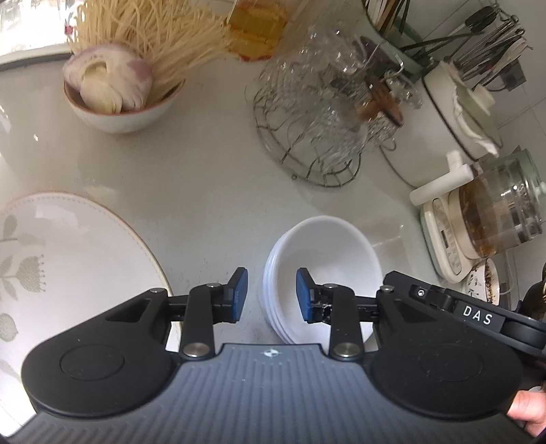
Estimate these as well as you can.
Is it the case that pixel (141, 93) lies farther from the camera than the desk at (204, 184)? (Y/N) N
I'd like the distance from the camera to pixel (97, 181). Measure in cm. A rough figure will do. Approximately 19cm
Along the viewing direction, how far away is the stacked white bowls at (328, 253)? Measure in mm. Approximately 209mm
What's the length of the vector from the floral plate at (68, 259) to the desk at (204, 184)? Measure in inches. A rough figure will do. Approximately 6in
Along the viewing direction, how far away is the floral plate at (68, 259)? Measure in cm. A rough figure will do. Approximately 15cm
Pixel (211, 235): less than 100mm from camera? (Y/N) N
